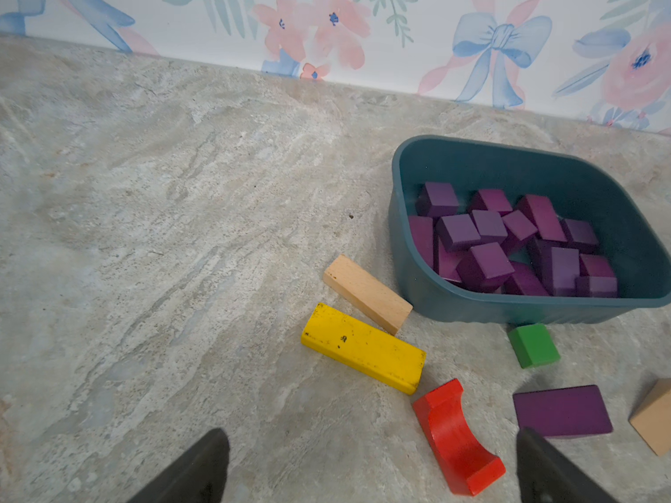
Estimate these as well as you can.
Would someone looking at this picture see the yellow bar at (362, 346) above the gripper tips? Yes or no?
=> Yes.
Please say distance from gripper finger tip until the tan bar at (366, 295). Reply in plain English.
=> The distance from the fingertips to the tan bar at (366, 295) is 14.6 cm.
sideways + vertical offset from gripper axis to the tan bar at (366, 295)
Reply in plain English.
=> To line the gripper up with the tan bar at (366, 295) in its own frame, it should move 0.6 cm to the left and 3.6 cm down.
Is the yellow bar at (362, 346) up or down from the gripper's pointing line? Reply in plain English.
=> For pointing at the yellow bar at (362, 346), the required vertical shift in the gripper's own frame is down.
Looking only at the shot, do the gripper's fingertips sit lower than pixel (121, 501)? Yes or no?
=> No.
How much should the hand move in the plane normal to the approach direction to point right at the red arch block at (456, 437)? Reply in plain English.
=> In the gripper's own frame, pointing the fingers straight at the red arch block at (456, 437) calls for a shift of 5.5 cm to the right and 9.6 cm down.
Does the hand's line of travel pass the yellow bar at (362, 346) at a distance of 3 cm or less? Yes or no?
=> no
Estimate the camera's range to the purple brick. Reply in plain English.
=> The estimated depth of the purple brick from the camera is 21.0 cm.
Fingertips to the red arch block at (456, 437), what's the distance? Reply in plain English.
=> From the end effector fingertips to the red arch block at (456, 437) it is 13.0 cm.
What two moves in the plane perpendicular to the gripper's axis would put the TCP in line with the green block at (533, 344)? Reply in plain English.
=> To center the green block at (533, 344) on the tool axis, the gripper moves 13.2 cm to the right and 7.5 cm down.
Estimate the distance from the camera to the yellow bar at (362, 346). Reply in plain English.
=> The picture puts the yellow bar at (362, 346) at a depth of 21.5 cm.
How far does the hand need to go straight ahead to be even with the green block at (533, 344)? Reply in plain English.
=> The green block at (533, 344) lies ahead of the gripper tips, along the gripper axis, by 13.1 cm.
